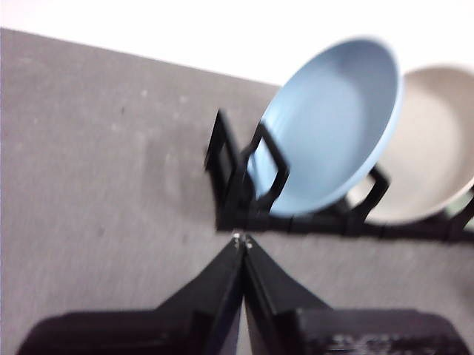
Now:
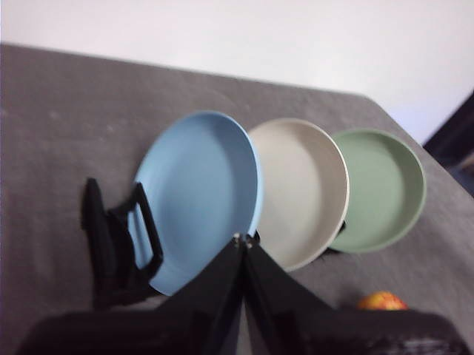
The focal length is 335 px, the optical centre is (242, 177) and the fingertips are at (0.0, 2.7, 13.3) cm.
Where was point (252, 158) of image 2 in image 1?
[395, 85]
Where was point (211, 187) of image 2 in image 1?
[335, 124]
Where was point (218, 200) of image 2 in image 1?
[342, 140]
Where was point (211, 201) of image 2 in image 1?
[333, 142]
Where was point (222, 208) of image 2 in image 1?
[346, 149]
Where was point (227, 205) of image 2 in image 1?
[351, 146]
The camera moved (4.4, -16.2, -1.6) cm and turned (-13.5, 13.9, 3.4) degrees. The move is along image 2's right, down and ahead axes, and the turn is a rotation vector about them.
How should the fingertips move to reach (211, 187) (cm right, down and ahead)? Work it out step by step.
In image 1: (335, 124)
Lens distortion: small
With the camera's turn undone = (335, 124) rotated by (13.5, -13.9, -3.4) degrees = (249, 38)
Parallax in y = 38 - 187 = -149 px
Pixels from centre = 38 - 177 = -139 px
Depth = (focal length × move down - pixels from centre × move ahead) / parallax = (335 × (-16.2) - (-139) × (-1.6)) / (-149) = (-5427 - 222.4) / (-149) = -5649.4 / (-149) = 37.9 cm
Right of the camera = (x - centre x) × depth / focal length = (211 - 242) × 37.9 / 335 = -3.5 cm
Down from the camera = (y - centre y) × depth / focal length = (187 - 177) × 37.9 / 335 = 1.1 cm
From the fingertips = (right, down, depth) - fingertips = (-3.5, 1.1, 37.9) - (0.0, 2.7, 13.3) = (-3.5, -1.6, 24.6) cm
Would the fingertips close on that exact spot? no
